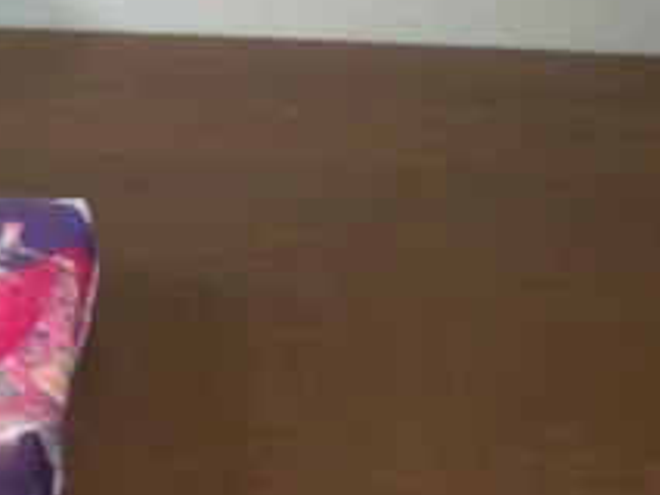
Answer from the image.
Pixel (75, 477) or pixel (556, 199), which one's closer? Pixel (75, 477).
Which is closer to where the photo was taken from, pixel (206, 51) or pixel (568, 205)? I'd say pixel (568, 205).
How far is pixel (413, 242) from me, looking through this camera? Looks like 44.5 cm.
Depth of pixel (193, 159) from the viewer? Somewhere near 49.2 cm.
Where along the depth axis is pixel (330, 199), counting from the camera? Its depth is about 47.0 cm.
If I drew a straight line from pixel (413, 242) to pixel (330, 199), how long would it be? That's roughly 4.8 cm.
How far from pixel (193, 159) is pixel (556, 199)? Best guess: 17.4 cm.
